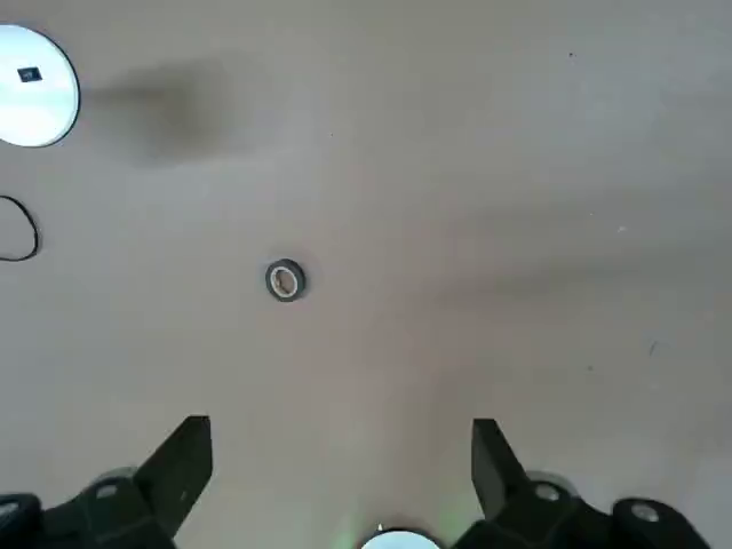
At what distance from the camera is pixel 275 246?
0.586 metres

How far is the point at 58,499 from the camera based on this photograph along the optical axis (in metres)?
0.689

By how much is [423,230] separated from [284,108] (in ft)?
0.758

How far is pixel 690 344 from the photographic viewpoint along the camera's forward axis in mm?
593

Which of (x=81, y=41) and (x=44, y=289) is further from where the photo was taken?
(x=44, y=289)

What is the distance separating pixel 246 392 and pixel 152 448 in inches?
7.00

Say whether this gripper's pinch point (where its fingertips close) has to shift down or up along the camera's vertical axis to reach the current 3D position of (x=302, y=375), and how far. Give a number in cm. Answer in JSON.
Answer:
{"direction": "down", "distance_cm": 8.3}

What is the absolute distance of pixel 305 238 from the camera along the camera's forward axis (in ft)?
1.907

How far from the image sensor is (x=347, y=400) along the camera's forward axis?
631 mm

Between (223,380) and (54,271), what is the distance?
276 mm

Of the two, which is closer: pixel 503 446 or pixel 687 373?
pixel 503 446

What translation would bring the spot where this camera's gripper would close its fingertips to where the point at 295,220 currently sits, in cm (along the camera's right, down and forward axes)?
(-8.6, -13.0, 42.1)

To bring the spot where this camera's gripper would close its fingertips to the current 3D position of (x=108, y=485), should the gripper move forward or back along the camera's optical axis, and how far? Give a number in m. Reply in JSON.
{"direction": "back", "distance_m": 0.060}

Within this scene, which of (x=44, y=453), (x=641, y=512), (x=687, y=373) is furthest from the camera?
(x=44, y=453)

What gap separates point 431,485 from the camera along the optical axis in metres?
0.657

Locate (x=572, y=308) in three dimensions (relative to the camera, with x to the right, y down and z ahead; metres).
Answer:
(0.272, 0.036, 0.589)

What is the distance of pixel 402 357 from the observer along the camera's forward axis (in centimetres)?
61.3

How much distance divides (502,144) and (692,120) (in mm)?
227

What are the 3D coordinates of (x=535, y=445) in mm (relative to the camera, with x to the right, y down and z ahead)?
(242, 237, 636)

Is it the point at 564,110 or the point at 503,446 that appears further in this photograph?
the point at 564,110

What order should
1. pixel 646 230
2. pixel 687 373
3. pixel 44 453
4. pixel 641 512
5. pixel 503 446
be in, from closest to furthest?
pixel 641 512 → pixel 503 446 → pixel 646 230 → pixel 687 373 → pixel 44 453

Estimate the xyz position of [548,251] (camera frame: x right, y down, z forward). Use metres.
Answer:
(0.233, -0.039, 0.573)

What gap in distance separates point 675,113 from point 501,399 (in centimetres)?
42.1

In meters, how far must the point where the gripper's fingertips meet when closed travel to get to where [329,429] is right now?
0.516

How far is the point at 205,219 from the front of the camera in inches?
22.91

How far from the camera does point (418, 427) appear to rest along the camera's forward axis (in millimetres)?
636

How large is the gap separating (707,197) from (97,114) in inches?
30.50
